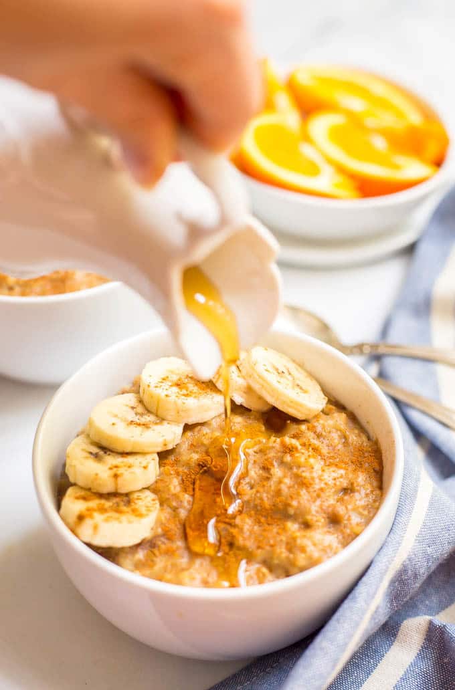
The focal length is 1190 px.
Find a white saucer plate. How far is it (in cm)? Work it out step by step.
Pixel: (354, 247)
Edges: (278, 261), (425, 228)
Span in the image = √((425 − 278)² + (261 − 228)²) = 151 px
Real span ≈ 8.5 cm
Depth = focal length × real span / span in the image = 1190 × 8.5 / 151 = 67.0 cm
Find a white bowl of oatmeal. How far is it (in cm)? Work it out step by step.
Pixel: (204, 598)
Edges: (55, 545), (400, 481)
Span in the image = √((400 − 55)² + (545 − 481)²) = 351 px
Real span ≈ 12.9 cm
Depth = focal length × real span / span in the image = 1190 × 12.9 / 351 = 43.7 cm
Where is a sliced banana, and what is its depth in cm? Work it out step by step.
Pixel: (109, 516)
Edges: (60, 513), (155, 519)
Span in the image = √((155 − 60)² + (519 − 513)²) = 95 px
Real span ≈ 3.5 cm
Depth = focal length × real span / span in the image = 1190 × 3.5 / 95 = 43.8 cm
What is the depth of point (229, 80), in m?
0.339
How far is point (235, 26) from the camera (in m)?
0.333
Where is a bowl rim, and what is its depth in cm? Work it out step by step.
Pixel: (215, 591)
Edges: (41, 509), (399, 489)
Span in the image = √((399 − 41)² + (509 − 489)²) = 359 px
Real span ≈ 12.8 cm
Depth = focal length × real span / span in the image = 1190 × 12.8 / 359 = 42.4 cm
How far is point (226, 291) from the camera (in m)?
0.423
